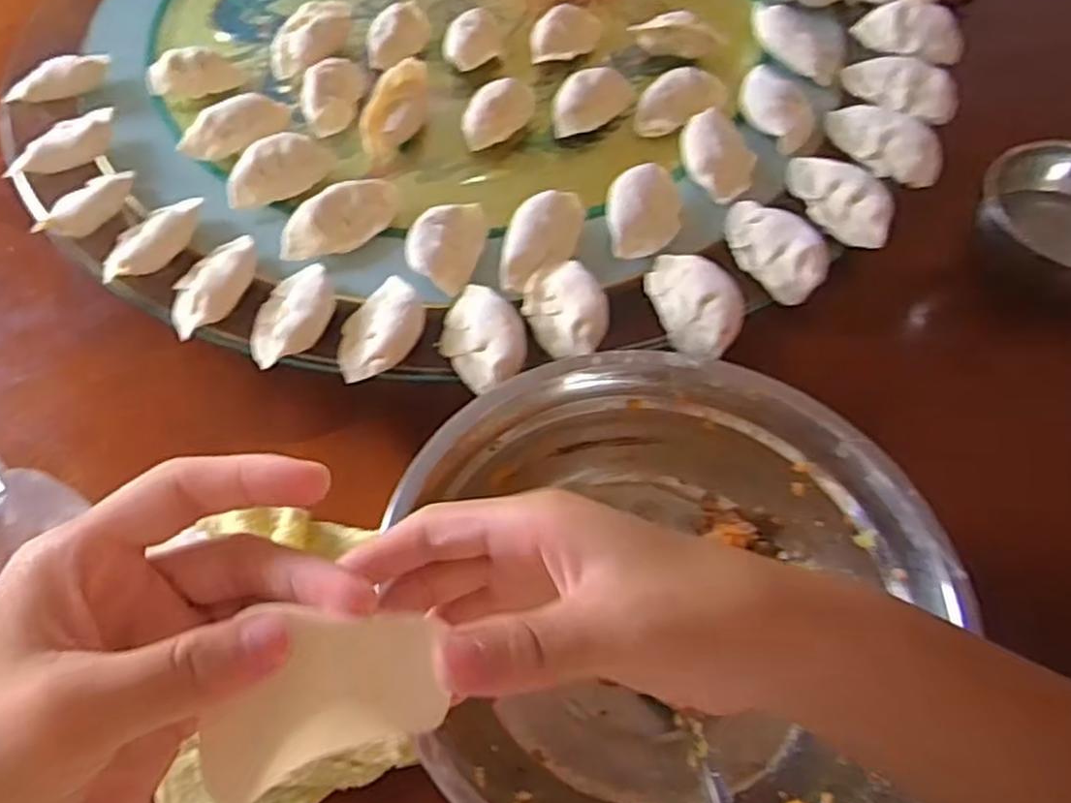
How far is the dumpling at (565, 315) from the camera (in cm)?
41.7
